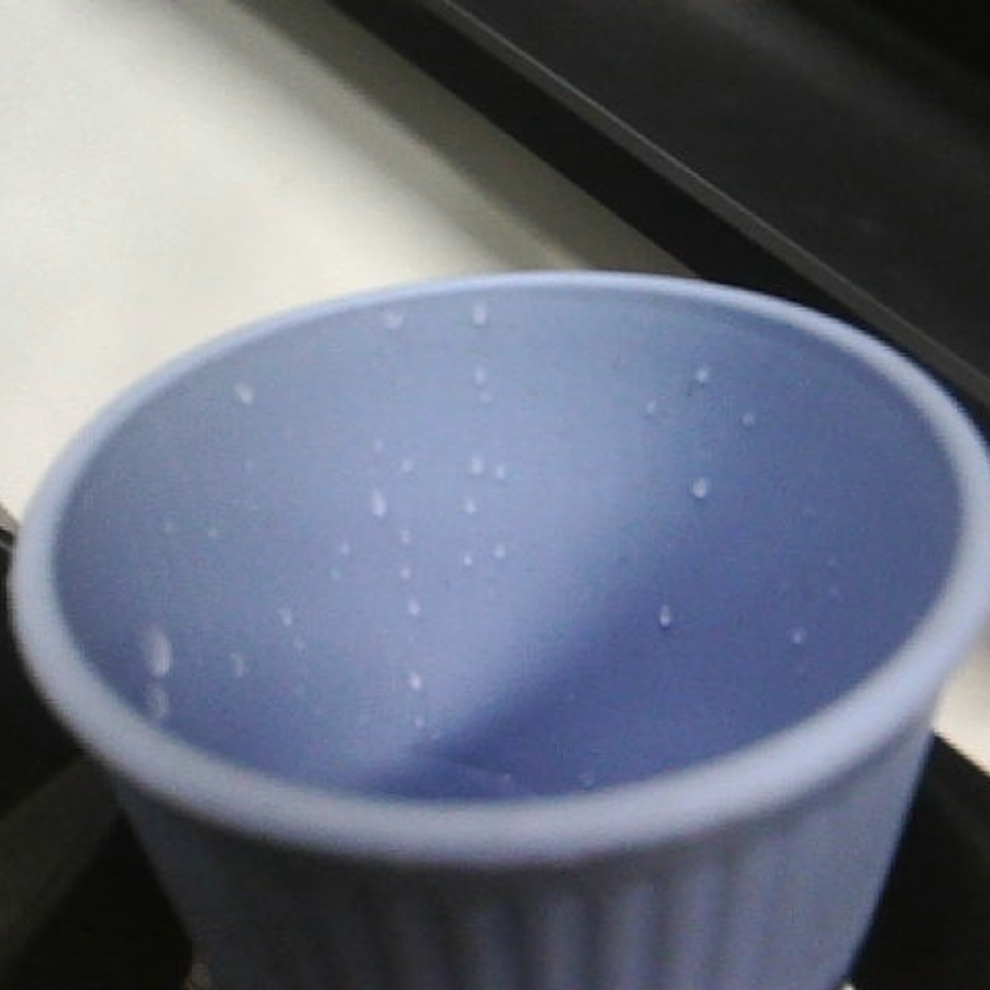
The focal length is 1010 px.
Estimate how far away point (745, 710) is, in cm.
12.0
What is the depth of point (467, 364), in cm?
12.8
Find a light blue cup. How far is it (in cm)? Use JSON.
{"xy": [502, 630], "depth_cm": 14.2}
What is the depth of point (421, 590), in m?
0.138
